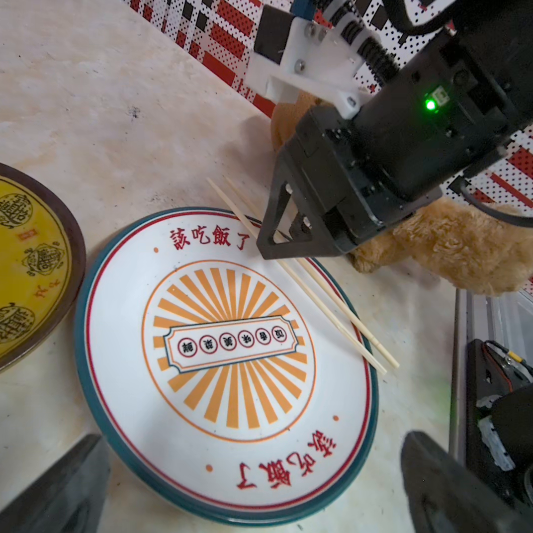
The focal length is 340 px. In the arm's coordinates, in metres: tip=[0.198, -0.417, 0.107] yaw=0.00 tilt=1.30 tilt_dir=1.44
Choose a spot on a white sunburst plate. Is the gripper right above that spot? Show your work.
White sunburst plate: at (122, 359)
Where the gripper would land: (182, 512)
Offset right in the picture ≈ -0.040 m
Offset up in the picture ≈ 0.064 m
Picture right, in the arm's axes = (cos(yaw), sin(yaw)) = (cos(0.00), sin(0.00)) = (1.000, 0.000)
Picture up, in the arm's axes = (-sin(yaw), cos(yaw)) = (0.000, 1.000)
Move = offset right · picture right + offset up · picture up = -0.040 · (1.000, 0.000) + 0.064 · (0.000, 1.000) = (-0.040, 0.064) m
Goal = tip + move = (0.198, -0.417) + (-0.040, 0.064) = (0.158, -0.353) m
Distance to move = √((-0.040)² + 0.064²) = 0.075 m
Lined up (within 0.02 m)? 0.075 ≥ 0.02, so no
